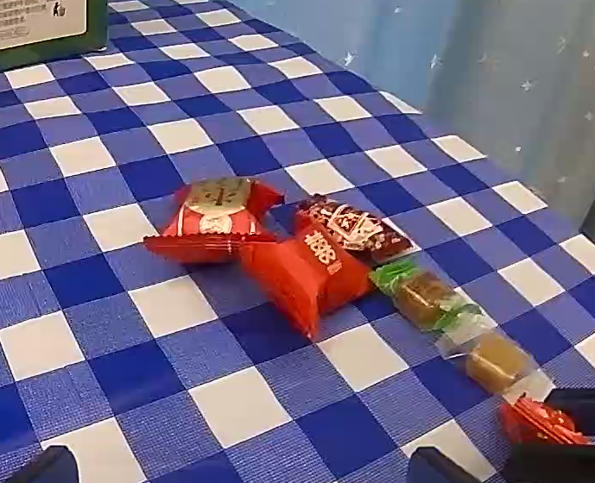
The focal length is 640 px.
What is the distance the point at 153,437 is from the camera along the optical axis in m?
0.20

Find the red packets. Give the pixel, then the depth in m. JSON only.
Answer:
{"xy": [318, 272], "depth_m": 0.243}

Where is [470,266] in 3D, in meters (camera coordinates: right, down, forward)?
(0.085, 0.011, 0.310)

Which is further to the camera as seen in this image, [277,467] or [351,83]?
[351,83]

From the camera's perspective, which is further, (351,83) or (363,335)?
(351,83)

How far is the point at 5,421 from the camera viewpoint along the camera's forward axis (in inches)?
7.69

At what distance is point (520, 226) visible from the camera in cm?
34.7

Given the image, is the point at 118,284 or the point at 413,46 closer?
the point at 118,284

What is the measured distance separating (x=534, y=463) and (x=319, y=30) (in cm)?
73.6

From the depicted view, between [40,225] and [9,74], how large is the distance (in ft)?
0.53

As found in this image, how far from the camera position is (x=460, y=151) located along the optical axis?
0.40 metres

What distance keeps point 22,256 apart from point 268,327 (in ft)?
0.36

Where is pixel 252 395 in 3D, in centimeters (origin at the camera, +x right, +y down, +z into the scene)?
(-1.6, 5.5, 22.6)

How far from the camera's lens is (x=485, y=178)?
1.247 feet

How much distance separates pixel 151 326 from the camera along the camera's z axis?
0.24m

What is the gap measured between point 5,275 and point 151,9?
33.2cm

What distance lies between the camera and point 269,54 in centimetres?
45.1

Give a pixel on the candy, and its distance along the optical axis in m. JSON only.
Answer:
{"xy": [542, 423], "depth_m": 0.207}

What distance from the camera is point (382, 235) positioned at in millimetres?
289
